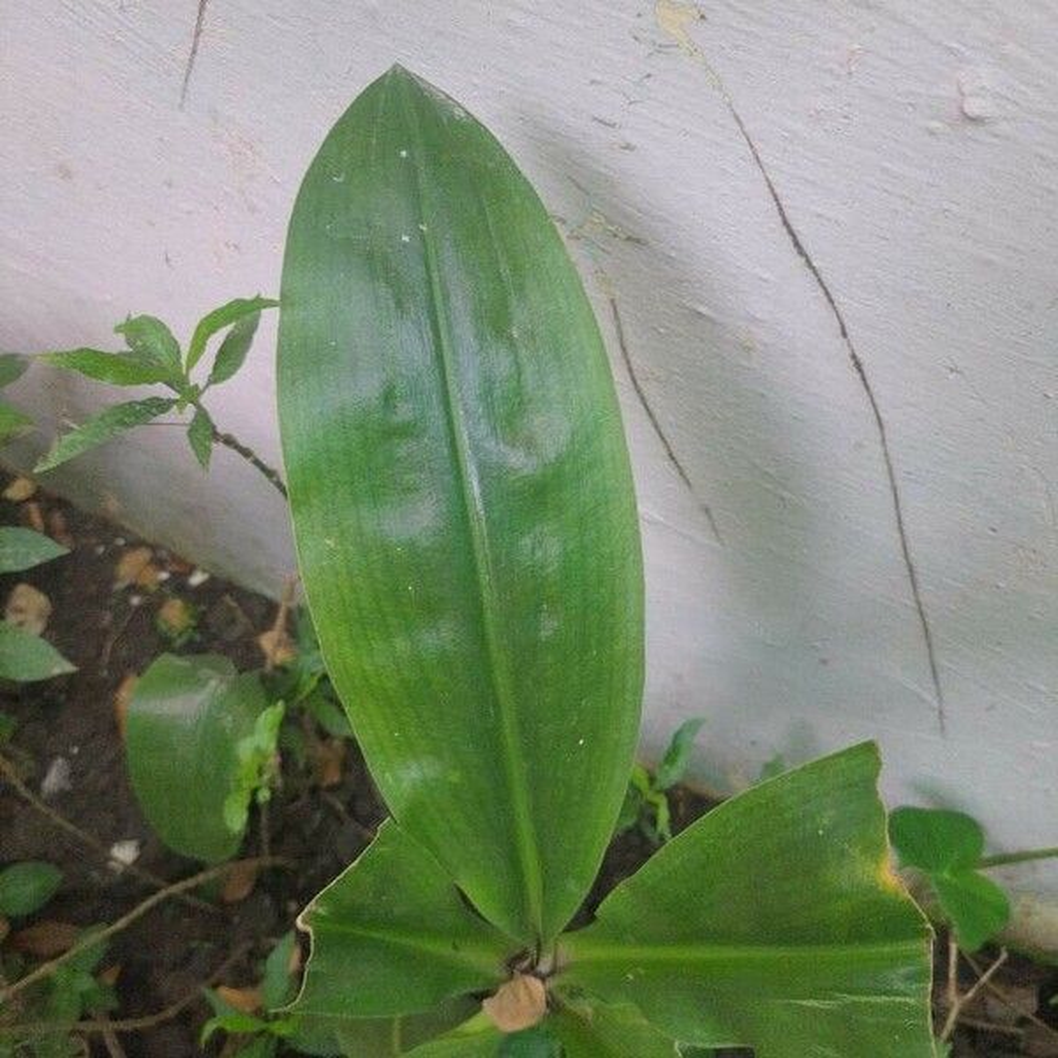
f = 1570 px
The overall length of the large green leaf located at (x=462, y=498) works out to 24cm.
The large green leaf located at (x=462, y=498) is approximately 9cm in width.
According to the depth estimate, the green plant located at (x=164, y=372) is 46cm from the camera.
